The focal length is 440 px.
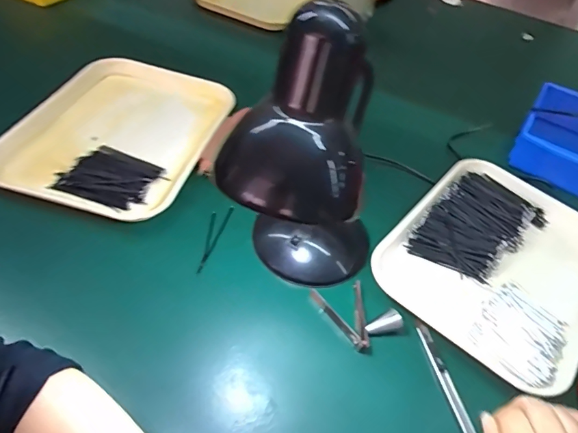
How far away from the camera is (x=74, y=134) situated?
1.935 ft

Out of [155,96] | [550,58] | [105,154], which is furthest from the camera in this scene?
[550,58]

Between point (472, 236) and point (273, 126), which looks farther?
point (472, 236)

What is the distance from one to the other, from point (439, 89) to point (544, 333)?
866mm

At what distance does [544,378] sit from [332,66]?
1.211 ft

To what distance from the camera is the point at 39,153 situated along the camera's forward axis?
55.9cm

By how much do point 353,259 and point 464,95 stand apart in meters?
0.871

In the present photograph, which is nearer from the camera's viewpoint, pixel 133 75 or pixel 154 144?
pixel 154 144

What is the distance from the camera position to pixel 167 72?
69.4 cm

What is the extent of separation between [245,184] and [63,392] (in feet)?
0.569

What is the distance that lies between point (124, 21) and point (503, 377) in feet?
3.072

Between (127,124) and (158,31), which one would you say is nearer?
(127,124)

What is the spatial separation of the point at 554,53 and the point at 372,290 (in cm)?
96.6

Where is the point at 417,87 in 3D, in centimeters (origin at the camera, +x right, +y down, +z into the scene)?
(34.8, -34.8, 117.2)

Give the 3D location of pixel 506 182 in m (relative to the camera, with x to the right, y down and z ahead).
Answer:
(0.313, -0.050, 0.619)

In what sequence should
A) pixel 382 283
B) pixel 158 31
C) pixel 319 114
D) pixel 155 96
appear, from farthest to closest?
pixel 158 31
pixel 155 96
pixel 382 283
pixel 319 114

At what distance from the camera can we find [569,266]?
53.1 cm

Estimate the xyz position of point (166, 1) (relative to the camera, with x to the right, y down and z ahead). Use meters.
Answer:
(-0.259, -0.456, 0.939)

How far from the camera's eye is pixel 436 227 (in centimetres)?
53.6

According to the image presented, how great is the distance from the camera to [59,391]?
0.278 m

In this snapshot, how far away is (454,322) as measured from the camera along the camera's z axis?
45.8cm

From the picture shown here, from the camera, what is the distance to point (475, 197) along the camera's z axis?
579mm

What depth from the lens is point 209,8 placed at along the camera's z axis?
94.1cm
